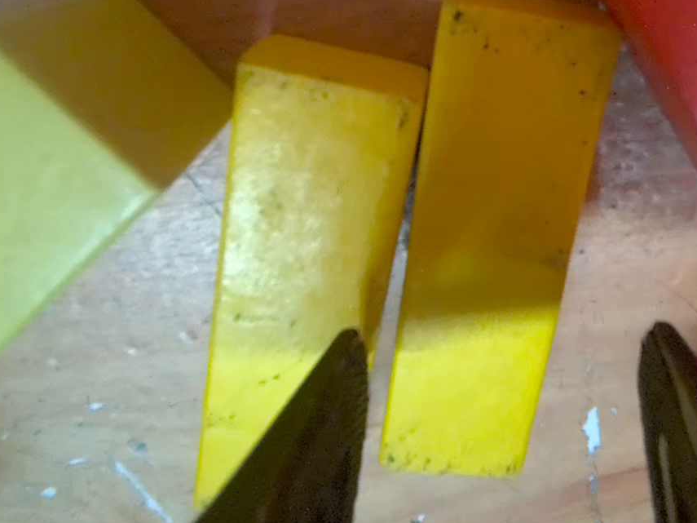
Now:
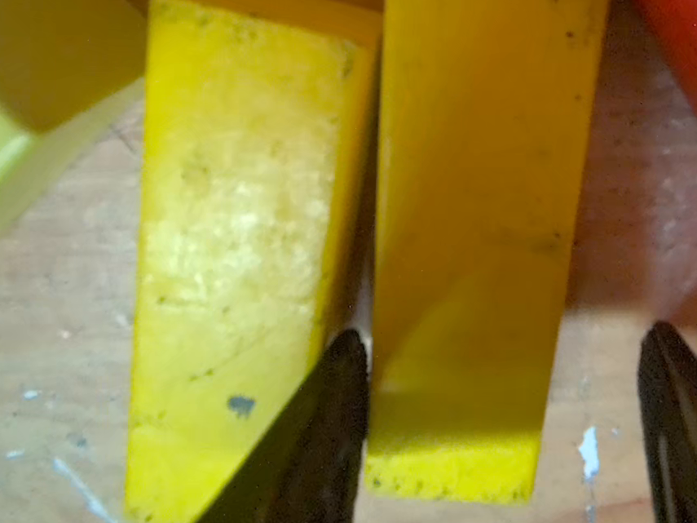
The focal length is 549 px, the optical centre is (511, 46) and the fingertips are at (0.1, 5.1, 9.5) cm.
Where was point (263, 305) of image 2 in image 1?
[325, 317]
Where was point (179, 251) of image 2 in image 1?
[255, 275]
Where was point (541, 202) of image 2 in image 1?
[549, 225]
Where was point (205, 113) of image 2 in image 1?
[282, 159]
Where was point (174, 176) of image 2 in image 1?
[253, 212]
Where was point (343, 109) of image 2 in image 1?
[397, 153]
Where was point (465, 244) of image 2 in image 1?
[492, 259]
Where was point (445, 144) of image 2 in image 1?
[479, 178]
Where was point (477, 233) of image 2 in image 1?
[496, 250]
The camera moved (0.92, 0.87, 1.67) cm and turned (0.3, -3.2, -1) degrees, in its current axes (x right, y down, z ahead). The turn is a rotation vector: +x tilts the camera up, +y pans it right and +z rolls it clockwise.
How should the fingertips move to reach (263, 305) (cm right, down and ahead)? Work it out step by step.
Same point in image 1: (325, 317)
Lens distortion: small
With the camera's turn undone = (325, 317) rotated by (-0.3, 3.2, 1) degrees = (354, 313)
Parallax in x = 354 - 263 = 91 px
Pixels from centre = 354 - 511 = -157 px
Depth = (focal length * move right - pixels from centre * move ahead) / parallax = (549 * 0.92 - (-157) * 1.67) / 91 = (505.08 - (-262.19)) / 91 = 767.27 / 91 = 8.4 cm
Right of the camera: about -3.8 cm
Down from the camera: about 3.7 cm
From the fingertips = (right, down, depth) - fingertips = (-3.8, 3.7, 8.4) - (0.1, 5.1, 9.5) = (-3.9, -1.4, -1.1) cm
Between the fingers? maybe
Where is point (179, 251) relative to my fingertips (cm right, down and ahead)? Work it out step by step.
Same point in image 1: (255, 275)
Lens distortion: small
With the camera's turn undone = (255, 275) rotated by (-0.3, 3.2, 1) degrees = (287, 269)
Parallax in x = 287 - 179 = 108 px
Pixels from centre = 287 - 511 = -224 px
Depth = (focal length * move right - pixels from centre * move ahead) / parallax = (549 * 0.92 - (-224) * 1.67) / 108 = (505.08 - (-374.08)) / 108 = 879.16 / 108 = 8.1 cm
Right of the camera: about -4.9 cm
Down from the camera: about 2.8 cm
From the fingertips = (right, down, depth) - fingertips = (-4.9, 2.8, 8.1) - (0.1, 5.1, 9.5) = (-5.0, -2.3, -1.4) cm
Between the fingers? no
